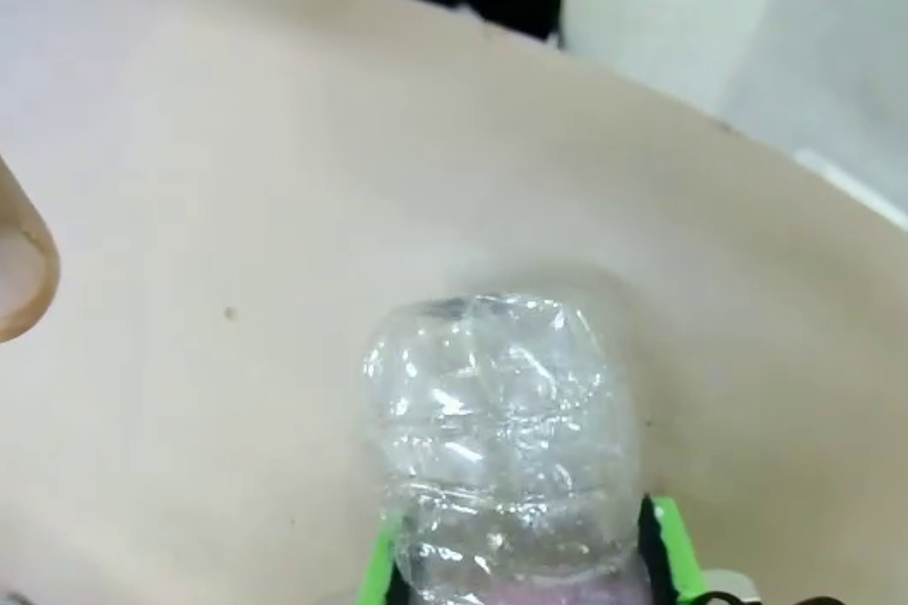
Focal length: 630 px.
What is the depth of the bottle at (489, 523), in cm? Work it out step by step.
Real size ≈ 5.3 cm
Opposite edges: (398, 532), (638, 510)
Size in the image = √((638 - 398)² + (532 - 510)²) = 241 px
Depth = focal length × real size / size in the image = 630 × 5.3 / 241 = 13.9 cm
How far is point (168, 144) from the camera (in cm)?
15.8
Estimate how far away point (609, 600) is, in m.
0.128
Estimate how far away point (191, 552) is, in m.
0.185
